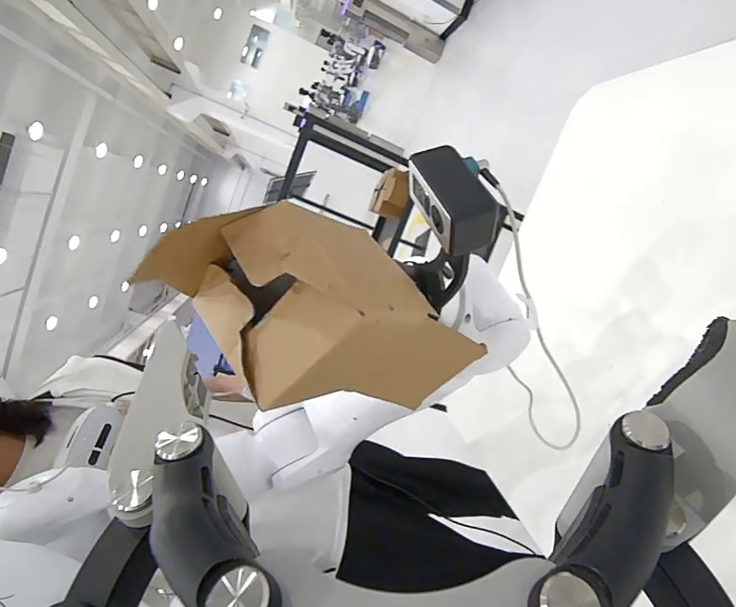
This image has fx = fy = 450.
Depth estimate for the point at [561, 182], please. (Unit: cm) 69.1 centimetres
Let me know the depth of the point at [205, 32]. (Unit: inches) 214.0 inches
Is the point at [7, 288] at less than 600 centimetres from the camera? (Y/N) Y
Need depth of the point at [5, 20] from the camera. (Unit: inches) 138.4 inches
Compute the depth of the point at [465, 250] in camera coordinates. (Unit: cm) 26.6 centimetres
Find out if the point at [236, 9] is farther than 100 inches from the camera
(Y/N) Y
